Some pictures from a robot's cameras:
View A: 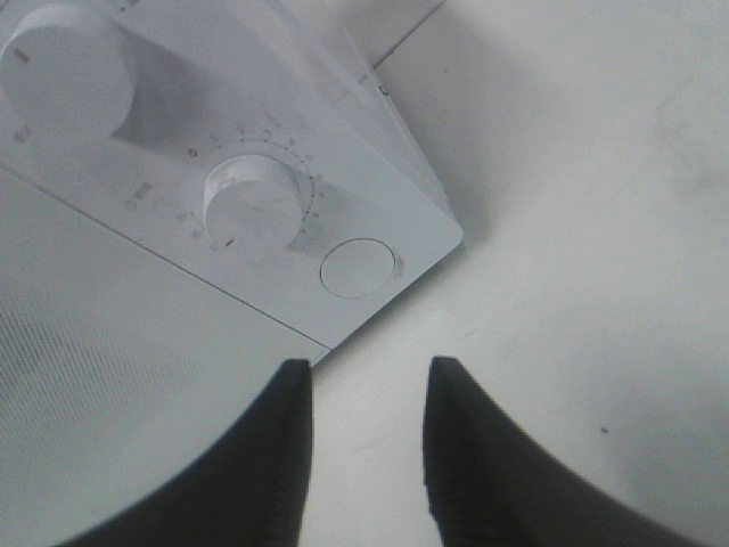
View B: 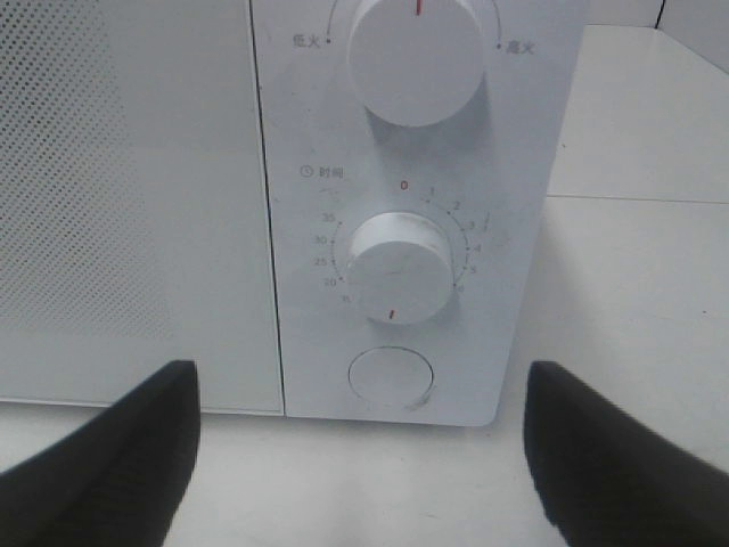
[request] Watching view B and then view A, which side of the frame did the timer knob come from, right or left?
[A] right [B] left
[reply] A
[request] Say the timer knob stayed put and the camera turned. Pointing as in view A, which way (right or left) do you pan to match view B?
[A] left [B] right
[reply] A
